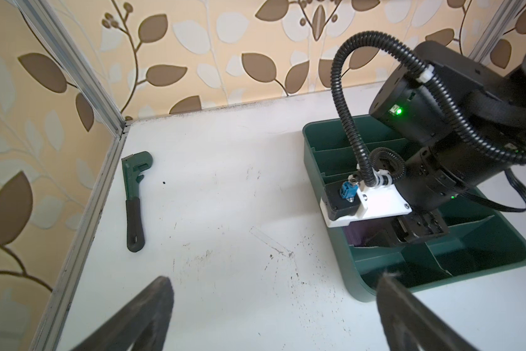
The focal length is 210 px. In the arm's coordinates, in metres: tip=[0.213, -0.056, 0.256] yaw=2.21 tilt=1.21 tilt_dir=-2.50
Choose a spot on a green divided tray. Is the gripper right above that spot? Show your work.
Green divided tray: pixel (484, 246)
Going straight down, the gripper lands at: (274, 345)
Offset right in the picture: about 0.321 m
Offset up in the picture: about 0.103 m
Picture right, in the arm's axes = (cos(yaw), sin(yaw)) = (cos(2.21), sin(2.21)) = (-0.597, 0.803)
Picture up, in the arm's axes = (-sin(yaw), cos(yaw)) = (-0.803, -0.597)
Move = offset right * picture right + offset up * picture up = 0.321 * (-0.597, 0.803) + 0.103 * (-0.803, -0.597) = (-0.274, 0.196) m
New position = tip + move = (0.213, -0.056) + (-0.274, 0.196) = (-0.061, 0.140) m
Distance to move = sqrt((-0.274)^2 + 0.196^2) = 0.337 m
Lined up (within 0.02 m)? 0.337 >= 0.02, so no
